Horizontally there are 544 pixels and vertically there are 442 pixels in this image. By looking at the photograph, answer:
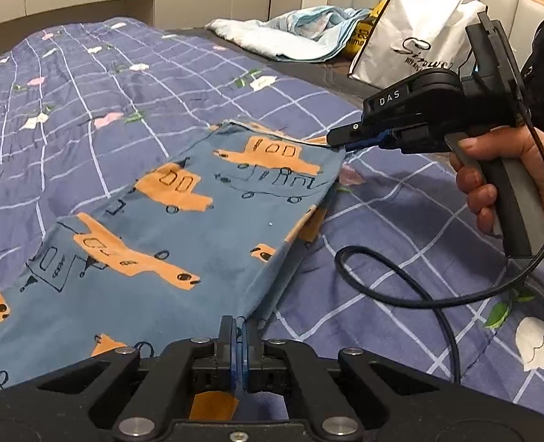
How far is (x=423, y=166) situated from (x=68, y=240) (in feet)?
1.168

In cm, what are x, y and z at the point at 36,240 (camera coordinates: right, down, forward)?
(-19.0, 1.3, 23.5)

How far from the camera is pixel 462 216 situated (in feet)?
0.974

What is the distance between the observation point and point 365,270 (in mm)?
239

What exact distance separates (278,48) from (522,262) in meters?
0.873

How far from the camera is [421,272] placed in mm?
244

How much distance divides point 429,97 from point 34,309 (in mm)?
304

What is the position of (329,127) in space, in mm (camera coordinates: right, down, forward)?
(72, -117, 420)

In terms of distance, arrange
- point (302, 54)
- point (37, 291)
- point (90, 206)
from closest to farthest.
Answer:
point (37, 291) → point (90, 206) → point (302, 54)

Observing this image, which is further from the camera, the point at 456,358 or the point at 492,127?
the point at 492,127

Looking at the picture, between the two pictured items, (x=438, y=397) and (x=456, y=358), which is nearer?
(x=438, y=397)

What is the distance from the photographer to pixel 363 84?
80.5 centimetres

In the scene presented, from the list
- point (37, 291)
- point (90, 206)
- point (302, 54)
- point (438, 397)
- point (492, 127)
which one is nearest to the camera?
point (438, 397)

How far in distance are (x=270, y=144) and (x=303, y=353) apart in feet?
0.891

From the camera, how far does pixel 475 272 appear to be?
0.248m

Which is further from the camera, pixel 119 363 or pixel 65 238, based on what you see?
pixel 65 238

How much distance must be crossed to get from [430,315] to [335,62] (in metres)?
0.946

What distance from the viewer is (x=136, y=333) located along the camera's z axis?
166mm

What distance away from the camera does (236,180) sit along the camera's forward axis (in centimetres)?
29.9

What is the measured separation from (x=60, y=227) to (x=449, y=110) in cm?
29.4

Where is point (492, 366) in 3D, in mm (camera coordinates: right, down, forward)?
(149, 91, 180)

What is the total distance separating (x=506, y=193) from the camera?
21.4 cm

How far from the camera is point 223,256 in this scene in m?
0.227
